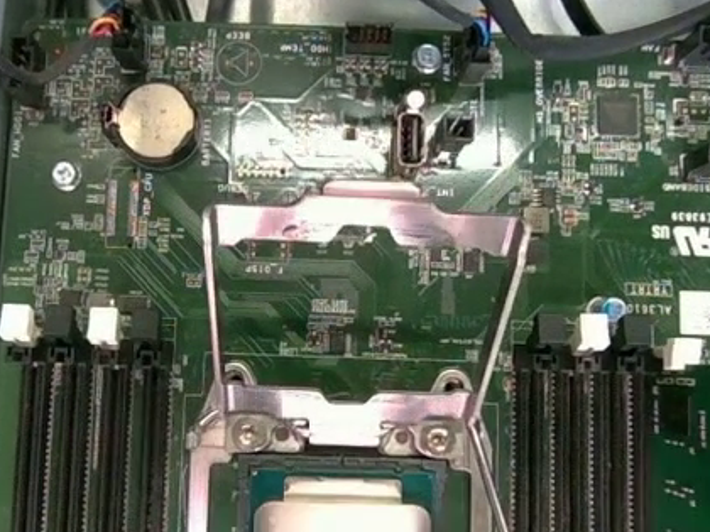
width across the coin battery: 22 mm
